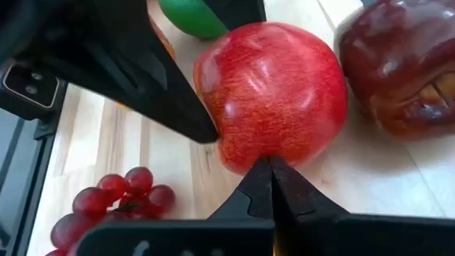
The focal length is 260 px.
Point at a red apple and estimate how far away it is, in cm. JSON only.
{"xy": [270, 81], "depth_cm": 10.7}
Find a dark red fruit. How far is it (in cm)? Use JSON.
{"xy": [73, 225], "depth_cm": 13.1}
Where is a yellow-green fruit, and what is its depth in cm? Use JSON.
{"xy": [186, 10], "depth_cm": 19.8}
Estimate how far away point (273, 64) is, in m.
0.11
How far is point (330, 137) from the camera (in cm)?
11.9
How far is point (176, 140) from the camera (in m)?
0.20
